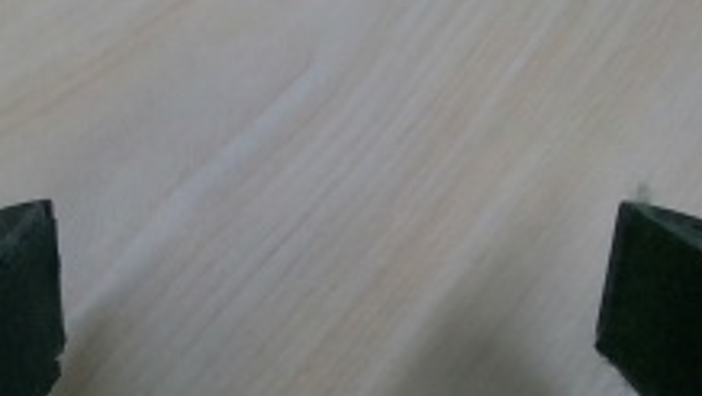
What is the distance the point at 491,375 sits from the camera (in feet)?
0.38

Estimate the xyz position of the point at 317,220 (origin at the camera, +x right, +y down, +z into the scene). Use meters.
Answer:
(-0.006, 0.004, 0.121)

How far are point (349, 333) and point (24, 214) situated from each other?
54mm

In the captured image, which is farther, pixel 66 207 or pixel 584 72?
pixel 584 72

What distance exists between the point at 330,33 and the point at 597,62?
54 millimetres

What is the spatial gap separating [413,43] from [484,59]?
14mm

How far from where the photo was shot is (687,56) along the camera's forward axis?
0.490 feet

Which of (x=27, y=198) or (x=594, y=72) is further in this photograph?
(x=594, y=72)

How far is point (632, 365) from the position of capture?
9.7 centimetres

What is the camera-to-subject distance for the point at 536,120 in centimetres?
13.7

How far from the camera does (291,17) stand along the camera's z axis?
5.48 inches

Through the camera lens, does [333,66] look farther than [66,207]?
Yes

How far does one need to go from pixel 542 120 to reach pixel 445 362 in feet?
0.17

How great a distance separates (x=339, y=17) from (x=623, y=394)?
0.278 feet

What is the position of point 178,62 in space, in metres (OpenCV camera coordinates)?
(-0.033, -0.026, 0.131)

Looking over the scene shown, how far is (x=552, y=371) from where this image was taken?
4.57 inches

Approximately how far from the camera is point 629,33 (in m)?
0.15

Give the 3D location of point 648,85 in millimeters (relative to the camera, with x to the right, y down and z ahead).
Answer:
(58, -22, 145)

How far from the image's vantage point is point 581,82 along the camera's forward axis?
143 millimetres

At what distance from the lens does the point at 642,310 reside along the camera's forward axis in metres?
0.09
